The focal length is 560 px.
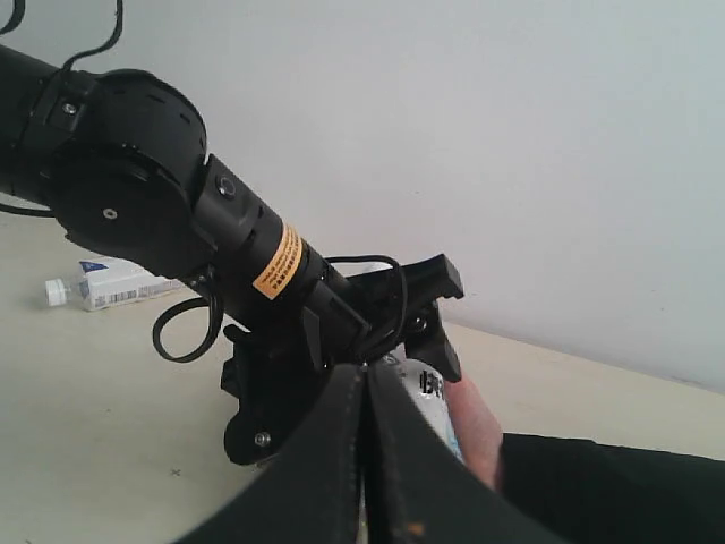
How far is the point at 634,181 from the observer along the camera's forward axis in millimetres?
594

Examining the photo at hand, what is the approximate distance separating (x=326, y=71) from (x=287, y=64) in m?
0.056

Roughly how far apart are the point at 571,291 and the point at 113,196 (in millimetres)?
547

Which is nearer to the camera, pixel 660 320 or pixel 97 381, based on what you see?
pixel 97 381

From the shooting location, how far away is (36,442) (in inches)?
18.35

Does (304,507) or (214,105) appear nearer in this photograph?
(304,507)

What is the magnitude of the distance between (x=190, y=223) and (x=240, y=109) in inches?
20.20

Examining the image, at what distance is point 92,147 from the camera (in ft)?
0.823

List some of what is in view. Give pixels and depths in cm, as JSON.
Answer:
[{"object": "wall", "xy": [510, 135], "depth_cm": 62.7}, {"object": "capped bottle", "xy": [113, 283], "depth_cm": 67.1}]

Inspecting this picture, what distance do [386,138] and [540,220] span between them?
0.681ft

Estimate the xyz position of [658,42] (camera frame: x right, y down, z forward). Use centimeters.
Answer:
(28.7, -20.0, 54.4)

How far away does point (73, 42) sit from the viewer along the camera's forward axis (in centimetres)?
82.1

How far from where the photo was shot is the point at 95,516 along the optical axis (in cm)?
40.5

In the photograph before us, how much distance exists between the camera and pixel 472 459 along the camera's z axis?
359 mm

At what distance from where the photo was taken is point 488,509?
2.65 inches

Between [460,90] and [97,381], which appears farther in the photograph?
[460,90]

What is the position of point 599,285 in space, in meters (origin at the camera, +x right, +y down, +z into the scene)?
(0.275, 0.041, 0.647)

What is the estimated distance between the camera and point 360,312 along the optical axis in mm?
365
